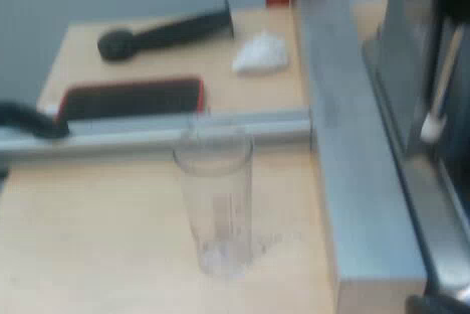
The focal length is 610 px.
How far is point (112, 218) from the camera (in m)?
0.52
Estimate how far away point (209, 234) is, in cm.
42.1
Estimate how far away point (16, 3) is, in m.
1.34
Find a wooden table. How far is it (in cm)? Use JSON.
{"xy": [89, 299], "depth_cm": 46.0}
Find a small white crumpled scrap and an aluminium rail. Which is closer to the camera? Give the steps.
Small white crumpled scrap: at (262, 52), depth ≈ 63.6 cm
Aluminium rail: at (79, 142), depth ≈ 56.3 cm
Compare the depths: 56.3 < 63.6
Answer: aluminium rail
